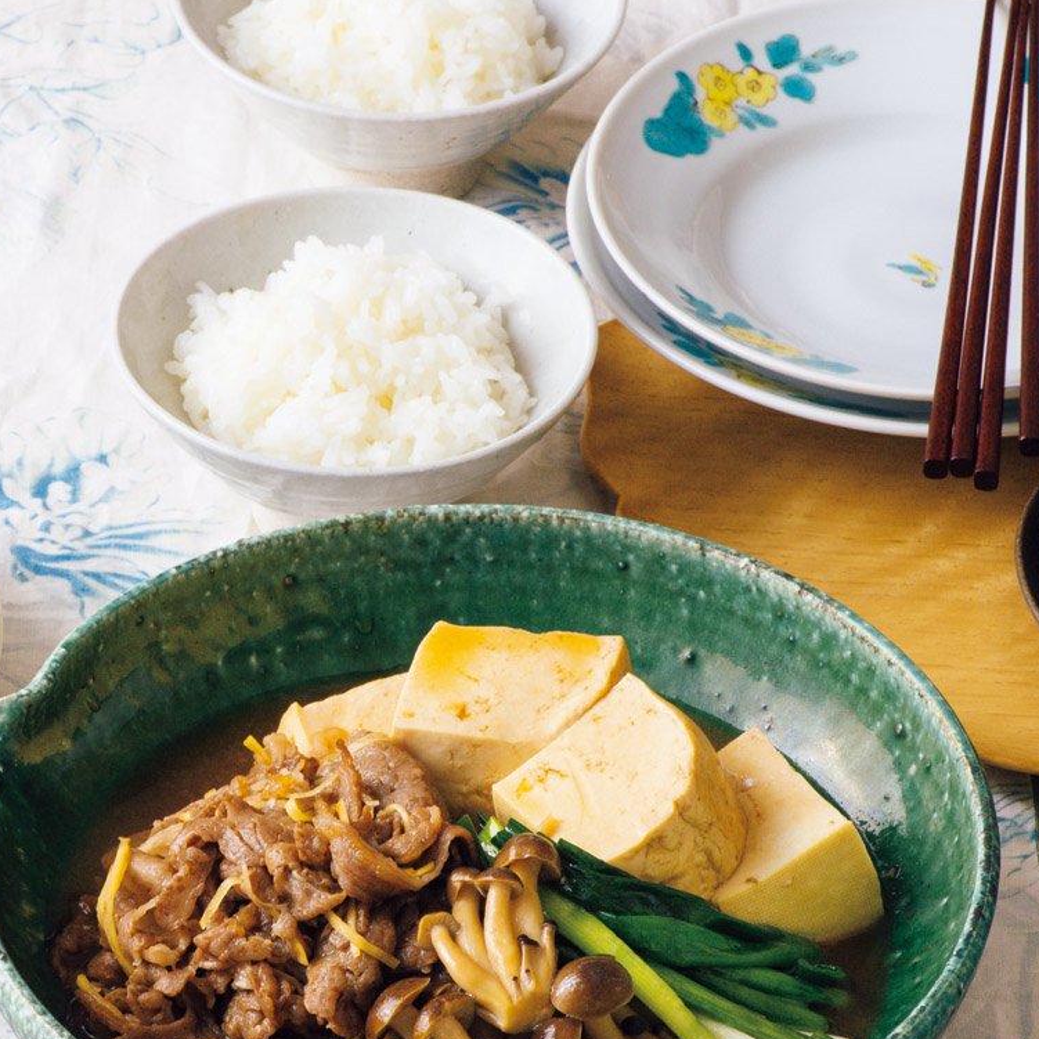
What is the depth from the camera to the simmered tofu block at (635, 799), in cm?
98.3
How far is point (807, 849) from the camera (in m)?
0.984
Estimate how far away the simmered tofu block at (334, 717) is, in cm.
101.9
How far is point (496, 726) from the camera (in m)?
1.006
